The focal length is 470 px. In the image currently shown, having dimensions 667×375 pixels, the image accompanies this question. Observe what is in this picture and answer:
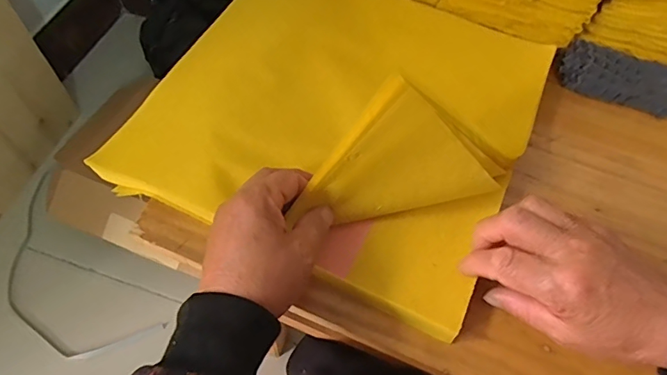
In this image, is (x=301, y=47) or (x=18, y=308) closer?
(x=301, y=47)

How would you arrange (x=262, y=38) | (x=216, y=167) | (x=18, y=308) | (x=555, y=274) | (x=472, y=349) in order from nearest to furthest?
(x=555, y=274) < (x=472, y=349) < (x=216, y=167) < (x=262, y=38) < (x=18, y=308)

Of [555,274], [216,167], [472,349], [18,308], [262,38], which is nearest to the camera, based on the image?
[555,274]

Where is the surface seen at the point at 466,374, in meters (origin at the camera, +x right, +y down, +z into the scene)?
(0.090, 0.126, 0.319)

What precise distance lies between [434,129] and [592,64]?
228 mm

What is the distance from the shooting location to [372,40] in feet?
1.455

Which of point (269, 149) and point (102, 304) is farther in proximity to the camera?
point (102, 304)

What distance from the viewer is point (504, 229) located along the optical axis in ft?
0.996

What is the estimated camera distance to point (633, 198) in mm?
396

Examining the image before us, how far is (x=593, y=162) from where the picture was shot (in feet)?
1.351

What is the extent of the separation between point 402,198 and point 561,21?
276 mm

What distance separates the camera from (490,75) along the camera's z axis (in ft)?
1.430

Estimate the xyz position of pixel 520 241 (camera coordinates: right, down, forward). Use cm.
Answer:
(11.9, 3.4, 30.0)

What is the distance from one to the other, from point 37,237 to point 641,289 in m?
0.897

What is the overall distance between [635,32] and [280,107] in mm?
350

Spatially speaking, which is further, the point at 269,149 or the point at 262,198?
the point at 269,149

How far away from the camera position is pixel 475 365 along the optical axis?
32.2 cm

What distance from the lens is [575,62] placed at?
0.445m

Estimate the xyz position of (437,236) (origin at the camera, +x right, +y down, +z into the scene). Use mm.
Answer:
(78, 37, 353)

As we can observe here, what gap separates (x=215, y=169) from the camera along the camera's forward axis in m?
0.365

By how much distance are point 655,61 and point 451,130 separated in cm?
30.0

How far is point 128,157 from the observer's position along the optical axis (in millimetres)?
366

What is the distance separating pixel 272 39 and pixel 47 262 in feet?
2.081
